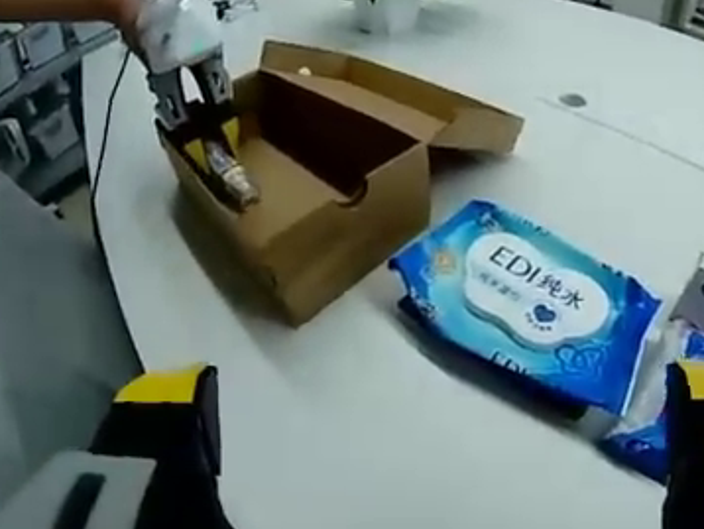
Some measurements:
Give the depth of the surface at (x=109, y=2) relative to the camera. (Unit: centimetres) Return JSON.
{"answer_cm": 30.7}

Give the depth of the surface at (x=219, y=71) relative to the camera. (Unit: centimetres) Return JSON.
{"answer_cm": 39.2}

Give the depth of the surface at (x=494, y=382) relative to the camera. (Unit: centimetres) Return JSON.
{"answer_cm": 26.5}

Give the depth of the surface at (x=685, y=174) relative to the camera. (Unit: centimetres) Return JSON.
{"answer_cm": 34.9}

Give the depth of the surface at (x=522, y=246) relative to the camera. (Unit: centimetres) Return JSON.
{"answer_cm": 28.9}

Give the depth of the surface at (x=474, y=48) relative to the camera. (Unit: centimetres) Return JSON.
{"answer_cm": 64.8}

